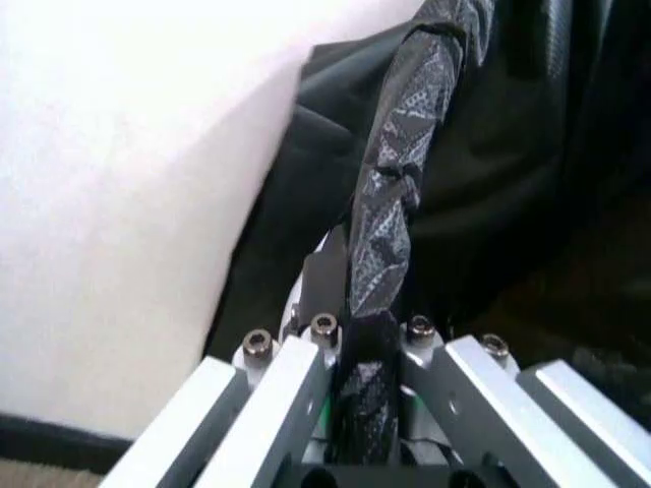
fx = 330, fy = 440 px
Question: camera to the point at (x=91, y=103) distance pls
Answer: 28 cm

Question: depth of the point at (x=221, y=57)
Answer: 29 cm

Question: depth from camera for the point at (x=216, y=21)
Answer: 28 cm

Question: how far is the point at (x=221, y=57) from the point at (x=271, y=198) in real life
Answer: 11 cm

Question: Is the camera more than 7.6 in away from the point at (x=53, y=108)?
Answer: yes

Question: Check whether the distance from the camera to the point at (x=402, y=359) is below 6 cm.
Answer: no

